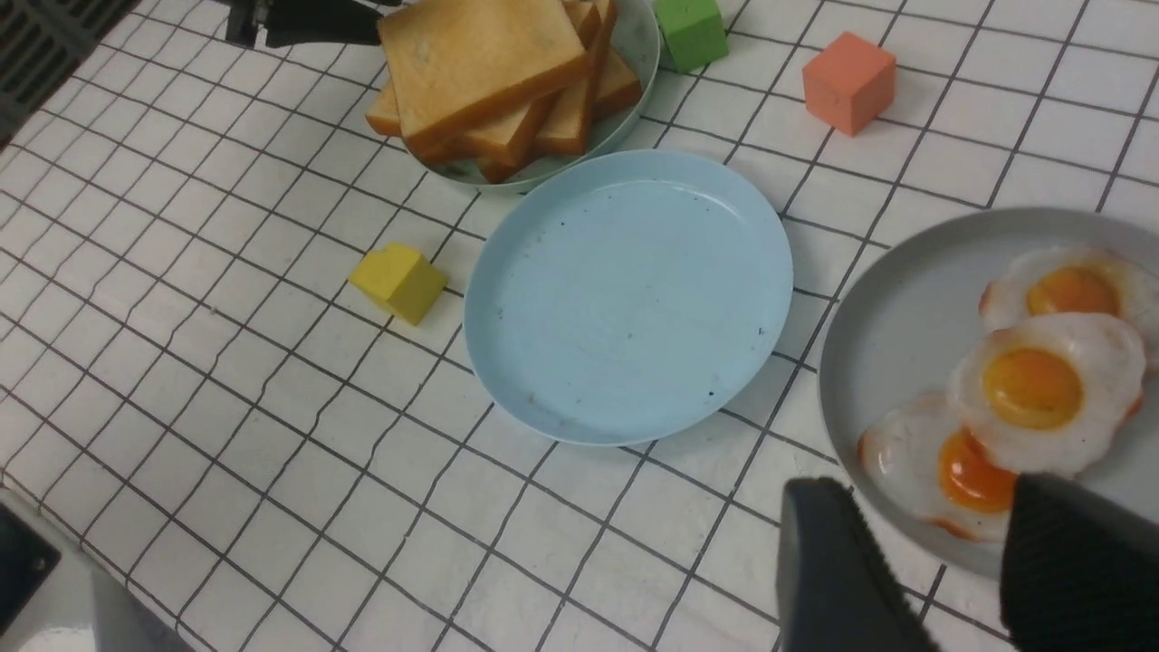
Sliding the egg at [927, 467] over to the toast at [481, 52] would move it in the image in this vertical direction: up.
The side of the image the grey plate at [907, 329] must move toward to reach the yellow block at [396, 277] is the left.
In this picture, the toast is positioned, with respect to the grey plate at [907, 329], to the left.
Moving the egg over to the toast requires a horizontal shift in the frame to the left.
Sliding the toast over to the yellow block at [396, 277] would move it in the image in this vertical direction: down.
